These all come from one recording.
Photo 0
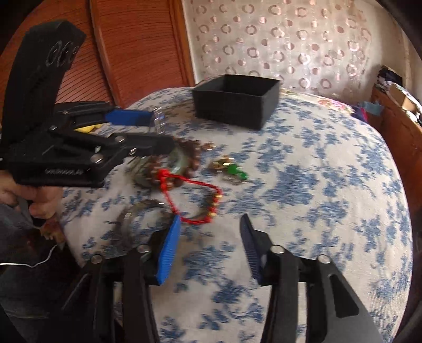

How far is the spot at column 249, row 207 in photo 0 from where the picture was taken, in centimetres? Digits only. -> 15.2
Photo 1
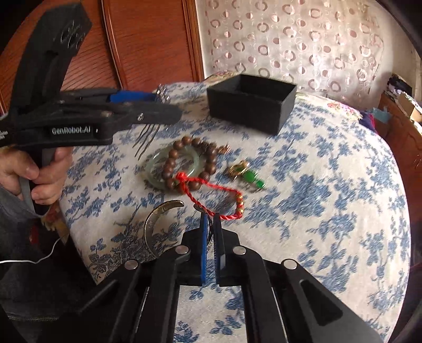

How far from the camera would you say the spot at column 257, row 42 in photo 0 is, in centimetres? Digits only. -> 140.0
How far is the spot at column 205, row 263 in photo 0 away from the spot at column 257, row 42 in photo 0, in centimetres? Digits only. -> 221.6
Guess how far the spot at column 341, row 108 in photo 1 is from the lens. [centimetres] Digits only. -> 87.0
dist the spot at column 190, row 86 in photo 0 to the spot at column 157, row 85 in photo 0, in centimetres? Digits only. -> 44.0
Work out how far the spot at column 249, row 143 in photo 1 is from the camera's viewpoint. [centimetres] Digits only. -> 22.3
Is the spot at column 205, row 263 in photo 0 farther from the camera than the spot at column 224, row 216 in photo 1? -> no
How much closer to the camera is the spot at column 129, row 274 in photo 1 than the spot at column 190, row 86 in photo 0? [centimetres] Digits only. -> 132.1
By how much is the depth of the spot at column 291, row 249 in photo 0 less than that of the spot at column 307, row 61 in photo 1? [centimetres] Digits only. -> 115.9
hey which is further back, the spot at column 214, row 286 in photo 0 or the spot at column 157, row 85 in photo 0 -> spot at column 157, row 85 in photo 0
